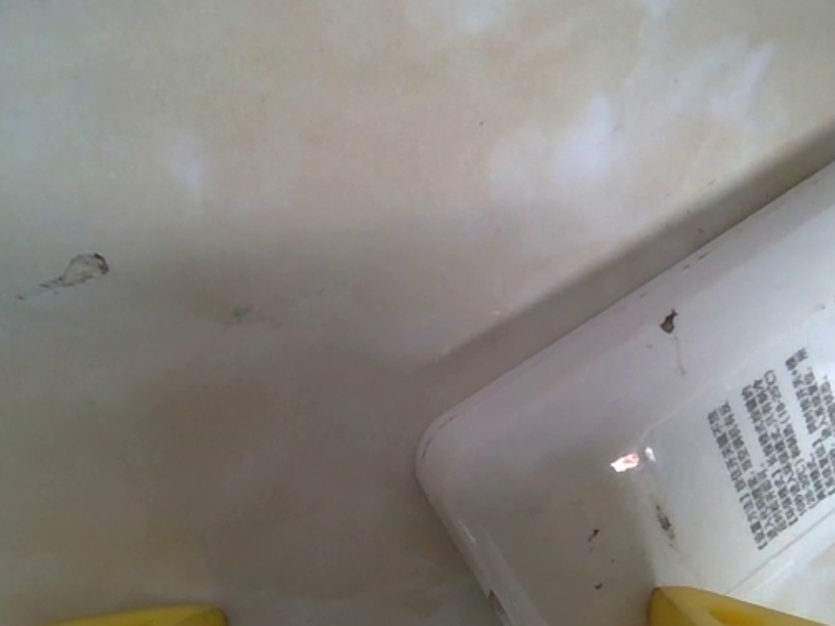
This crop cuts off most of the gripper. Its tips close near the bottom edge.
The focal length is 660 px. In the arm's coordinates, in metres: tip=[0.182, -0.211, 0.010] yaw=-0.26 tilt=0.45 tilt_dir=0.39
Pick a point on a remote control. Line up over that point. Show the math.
Remote control: at (734, 404)
Where the gripper would land: (415, 594)
Offset right in the image ~ 0.039 m
Offset up in the image ~ 0.031 m
Image right, in the arm's axes = (cos(yaw), sin(yaw)) = (cos(-0.26), sin(-0.26)) = (0.966, -0.257)
Image up, in the arm's axes = (-sin(yaw), cos(yaw)) = (0.257, 0.966)
Move = offset right * image right + offset up * image up = 0.039 * (0.966, -0.257) + 0.031 * (0.257, 0.966) = (0.046, 0.020) m
Goal = tip + move = (0.182, -0.211) + (0.046, 0.020) = (0.228, -0.191) m
Distance to move = sqrt(0.046**2 + 0.020**2) = 0.050 m
Lined up already (within 0.02 m)? 0.050 >= 0.02, so no
